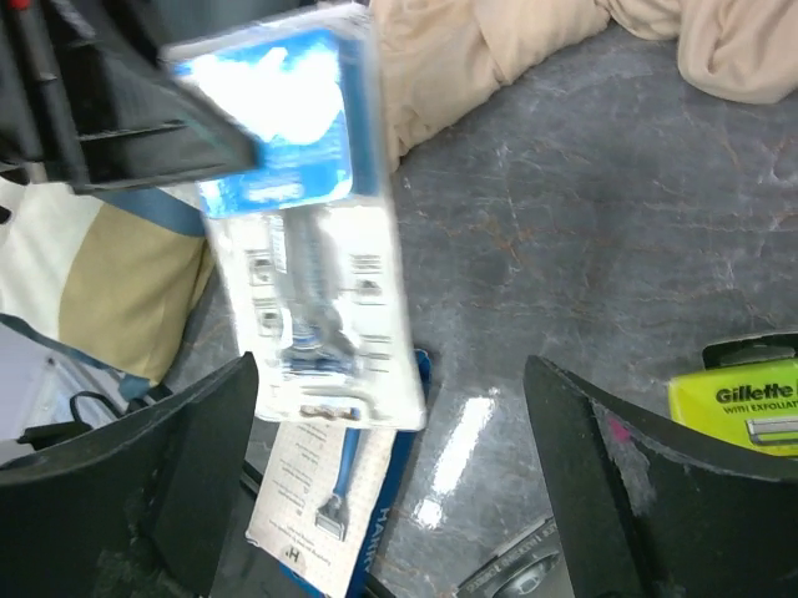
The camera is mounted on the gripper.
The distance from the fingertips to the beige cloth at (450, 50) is 0.335 metres.
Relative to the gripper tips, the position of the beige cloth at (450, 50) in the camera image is higher.
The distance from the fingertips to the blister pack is 0.107 metres.
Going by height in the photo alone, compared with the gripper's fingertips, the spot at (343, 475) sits lower.
